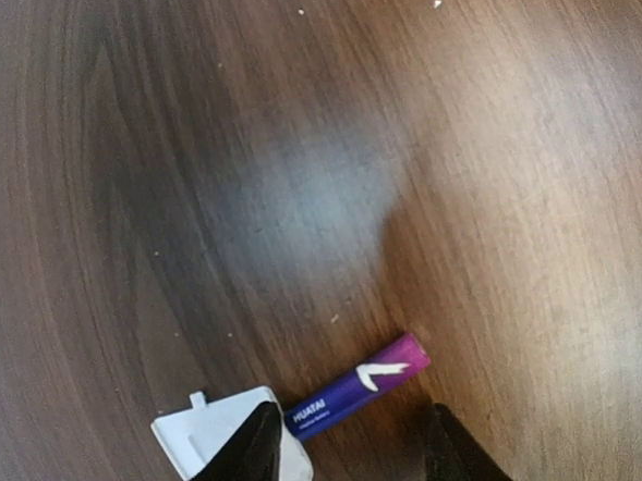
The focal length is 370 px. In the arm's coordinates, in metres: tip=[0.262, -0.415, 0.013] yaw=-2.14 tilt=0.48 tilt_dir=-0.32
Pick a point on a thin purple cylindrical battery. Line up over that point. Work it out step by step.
Thin purple cylindrical battery: pixel (398, 361)
Where the gripper would land: (352, 420)
Offset right in the picture ≈ 0.011 m
Offset up in the picture ≈ 0.019 m
Picture right, in the arm's axes = (cos(yaw), sin(yaw)) = (cos(-2.14), sin(-2.14)) = (-0.539, -0.842)
Picture up, in the arm's axes = (-sin(yaw), cos(yaw)) = (0.842, -0.539)
Move = offset right × picture right + offset up × picture up = 0.011 × (-0.539, -0.842) + 0.019 × (0.842, -0.539) = (0.010, -0.020) m
Goal = tip + move = (0.262, -0.415) + (0.010, -0.020) = (0.272, -0.435) m
Length of the move = √(0.010² + (-0.020)²) = 0.022 m
Lined up before moving (within 0.02 m)? 0.022 ≥ 0.02, so no
